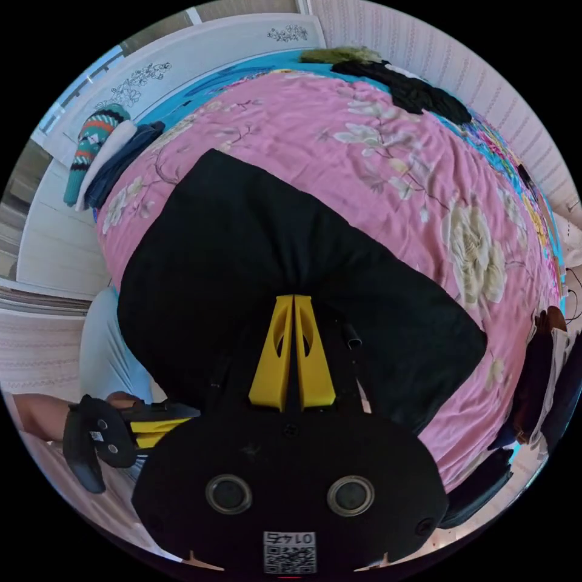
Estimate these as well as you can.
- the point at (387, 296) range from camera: 0.132 metres
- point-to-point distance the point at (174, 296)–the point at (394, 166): 0.344 metres
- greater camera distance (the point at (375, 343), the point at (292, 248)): The point at (292, 248)
